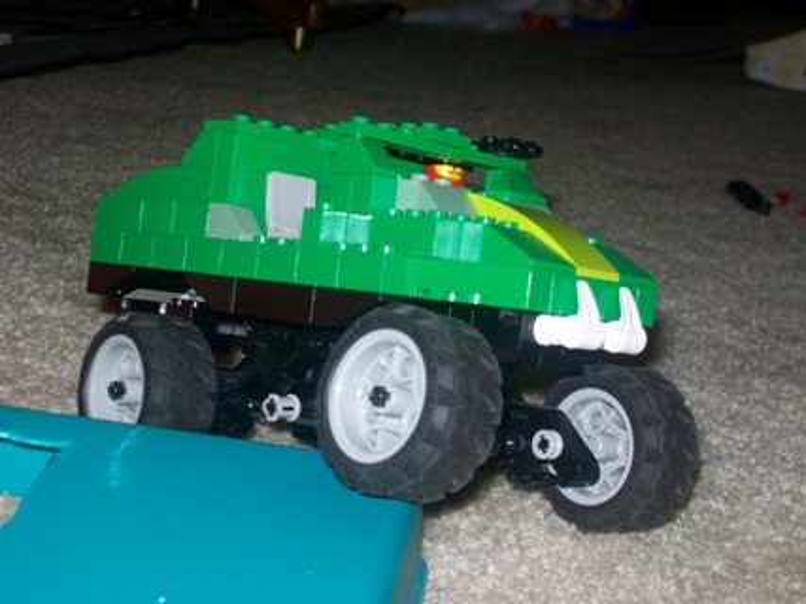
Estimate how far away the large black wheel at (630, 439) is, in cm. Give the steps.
Edges: (620, 366), (620, 533)
Physical span ≈ 4.4 cm
Apparent span = 533 - 366 = 167 px
Focal length ≈ 1630 px
Distance from the camera = focal length * physical span / apparent span = 1630 * 4.4 / 167 = 42.9 cm
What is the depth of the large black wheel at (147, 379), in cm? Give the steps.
Edges: (79, 372), (216, 372)
Physical span ≈ 3.7 cm
Apparent span = 216 - 79 = 137 px
Distance from the camera = focal length * physical span / apparent span = 1630 * 3.7 / 137 = 44.0 cm
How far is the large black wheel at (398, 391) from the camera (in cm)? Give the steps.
Edges: (408, 304), (408, 501)
Physical span ≈ 4.5 cm
Apparent span = 501 - 304 = 197 px
Distance from the camera = focal length * physical span / apparent span = 1630 * 4.5 / 197 = 37.2 cm
